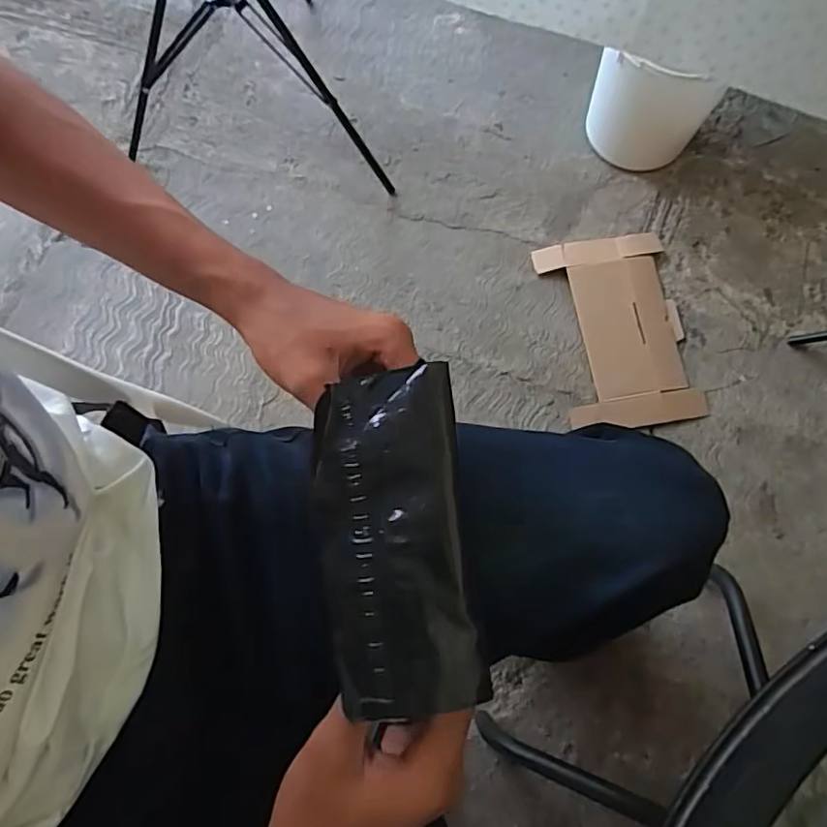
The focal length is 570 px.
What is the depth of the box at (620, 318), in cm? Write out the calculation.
Endpoints: (598, 239), (642, 428)
Real span ≈ 34.6 cm
Apparent span = √((642 - 598)² + (428 - 239)²) = 194 px
Distance from the camera = focal length · real span / apparent span = 570 · 34.6 / 194 = 101.7 cm
